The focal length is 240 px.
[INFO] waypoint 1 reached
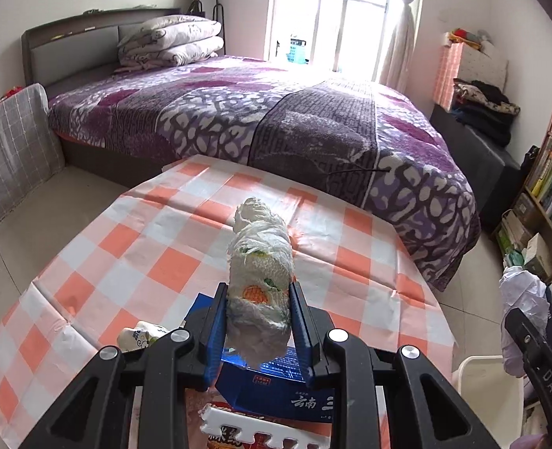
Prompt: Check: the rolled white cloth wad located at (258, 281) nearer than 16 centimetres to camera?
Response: yes

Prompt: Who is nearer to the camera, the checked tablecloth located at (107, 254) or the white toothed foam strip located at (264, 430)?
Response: The nearer one is the white toothed foam strip.

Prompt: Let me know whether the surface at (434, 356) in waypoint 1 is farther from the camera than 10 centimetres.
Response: yes

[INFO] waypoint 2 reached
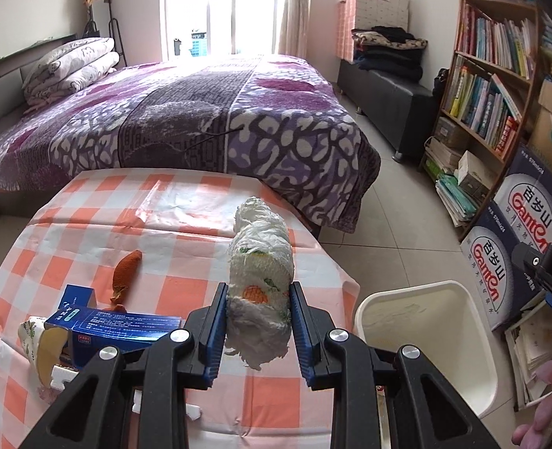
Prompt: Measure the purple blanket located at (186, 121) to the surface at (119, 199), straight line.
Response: 20.7 centimetres

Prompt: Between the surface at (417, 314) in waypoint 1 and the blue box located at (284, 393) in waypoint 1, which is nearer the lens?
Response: Pretty sure it's the blue box located at (284, 393) in waypoint 1.

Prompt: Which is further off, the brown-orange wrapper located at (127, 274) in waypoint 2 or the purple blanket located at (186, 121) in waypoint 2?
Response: Looks like the purple blanket.

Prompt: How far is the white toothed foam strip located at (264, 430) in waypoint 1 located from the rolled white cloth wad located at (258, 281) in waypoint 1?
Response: Roughly 14.5 centimetres in a straight line.

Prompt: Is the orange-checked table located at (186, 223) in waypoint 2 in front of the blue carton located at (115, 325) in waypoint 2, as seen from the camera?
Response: no

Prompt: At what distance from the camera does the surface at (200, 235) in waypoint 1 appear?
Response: It's about 33.7 centimetres away.

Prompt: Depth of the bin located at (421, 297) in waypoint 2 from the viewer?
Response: Somewhere near 30.1 centimetres.

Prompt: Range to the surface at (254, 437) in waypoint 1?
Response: 13.4 centimetres.

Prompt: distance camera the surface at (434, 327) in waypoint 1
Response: Roughly 27.7 centimetres.

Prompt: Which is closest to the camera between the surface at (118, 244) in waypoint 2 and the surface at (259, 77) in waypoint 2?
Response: the surface at (118, 244) in waypoint 2

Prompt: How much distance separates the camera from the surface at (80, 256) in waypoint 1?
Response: About 27.8 centimetres from the camera.

